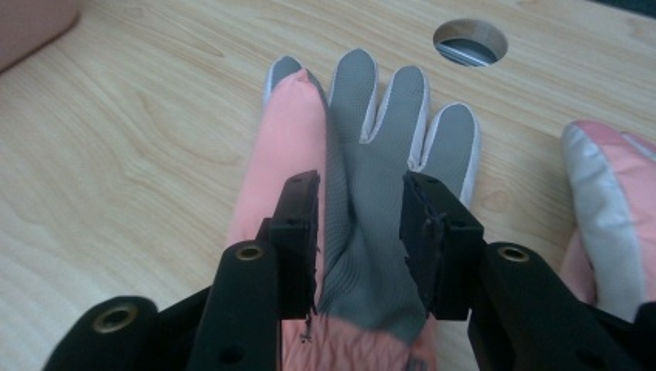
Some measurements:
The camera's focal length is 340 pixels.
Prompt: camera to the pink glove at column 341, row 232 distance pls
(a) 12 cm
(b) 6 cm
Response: a

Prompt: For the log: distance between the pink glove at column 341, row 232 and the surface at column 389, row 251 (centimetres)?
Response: 2 cm

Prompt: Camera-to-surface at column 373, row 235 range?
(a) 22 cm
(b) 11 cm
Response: b

